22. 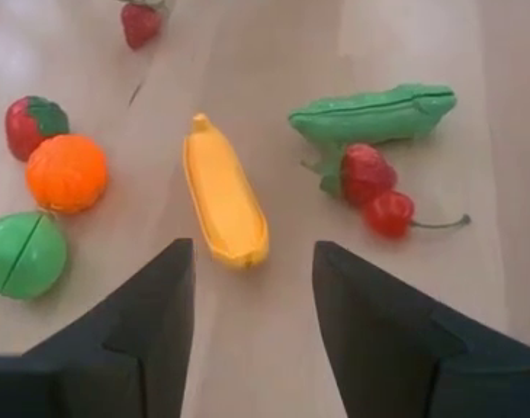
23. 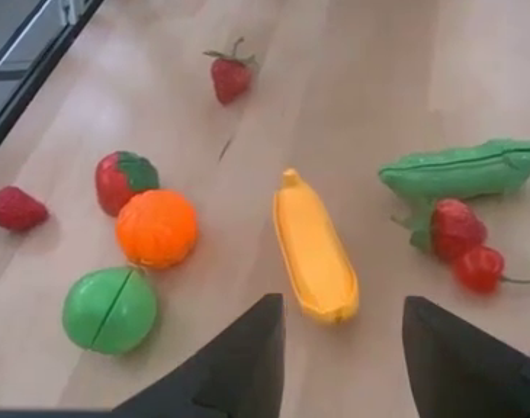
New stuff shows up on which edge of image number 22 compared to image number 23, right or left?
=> Right
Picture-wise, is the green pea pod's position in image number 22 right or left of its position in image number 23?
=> Left
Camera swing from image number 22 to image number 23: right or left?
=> Left
